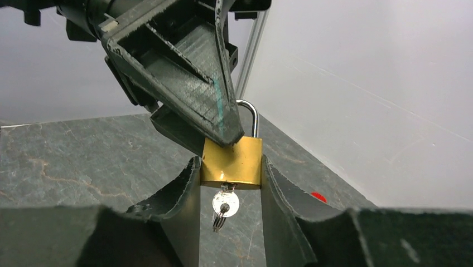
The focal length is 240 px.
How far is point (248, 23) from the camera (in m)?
0.809
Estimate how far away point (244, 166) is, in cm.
13.9
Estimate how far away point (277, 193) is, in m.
0.089
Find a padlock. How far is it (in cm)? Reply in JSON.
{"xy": [230, 165], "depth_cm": 14.0}
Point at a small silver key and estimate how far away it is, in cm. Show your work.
Location: (225, 202)
Edges: (213, 208), (238, 208)
Size in the image = 238 − 213 = 25 px
Real size ≈ 1.4 cm
Distance = focal length × real size ÷ size in the image = 240 × 1.4 ÷ 25 = 13.4 cm
